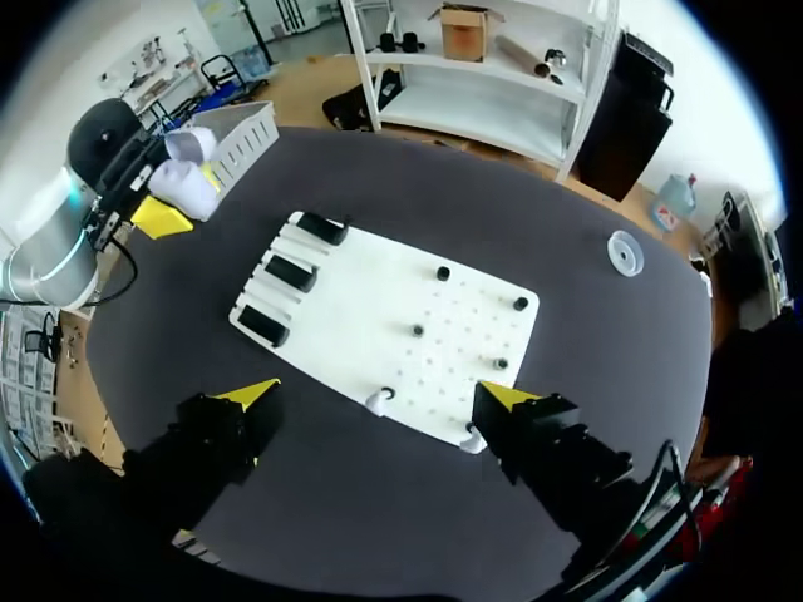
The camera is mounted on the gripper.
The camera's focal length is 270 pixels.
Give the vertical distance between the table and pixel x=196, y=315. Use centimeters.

0.0

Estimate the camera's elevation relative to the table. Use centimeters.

24.1

